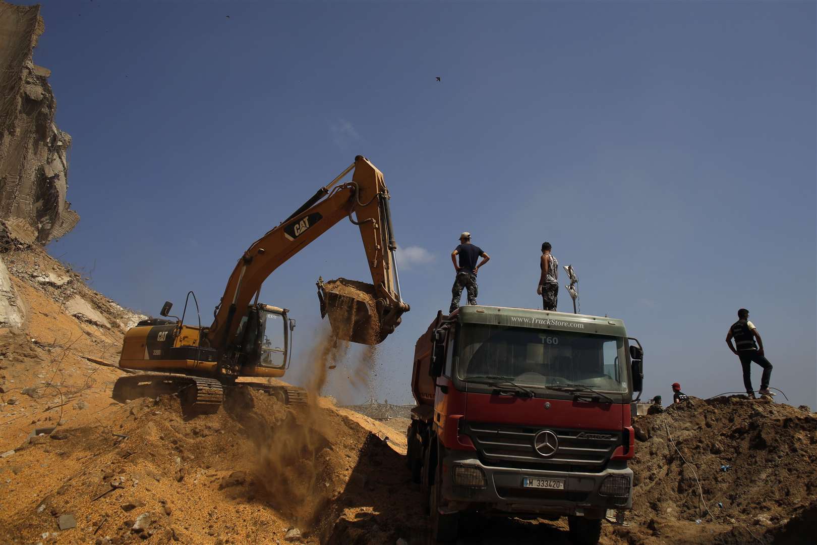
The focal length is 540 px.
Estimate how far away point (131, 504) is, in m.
7.281
